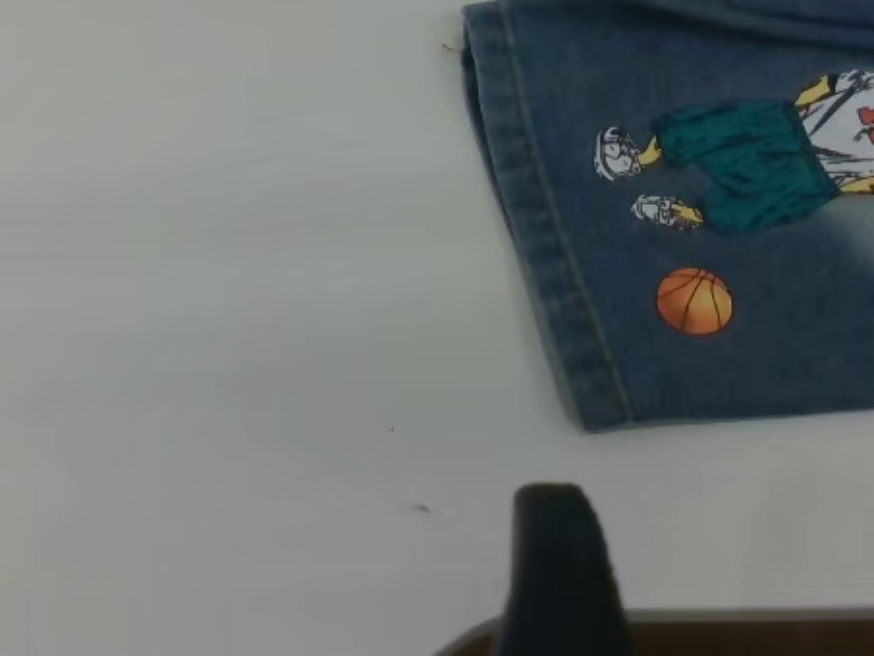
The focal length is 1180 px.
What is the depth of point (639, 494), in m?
0.387
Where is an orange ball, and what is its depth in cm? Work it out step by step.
Position in the image: (691, 296)
Opposite edges: (656, 301), (732, 301)
Span in pixels = 732 - 656 = 76 px
True span ~ 2.6 cm
Distance from the camera = focal length * true span / span in pixels = 1180 * 2.6 / 76 = 40.4 cm
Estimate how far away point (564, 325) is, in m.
0.416
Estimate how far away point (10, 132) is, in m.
0.462
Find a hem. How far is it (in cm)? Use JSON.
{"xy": [491, 64], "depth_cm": 47.2}
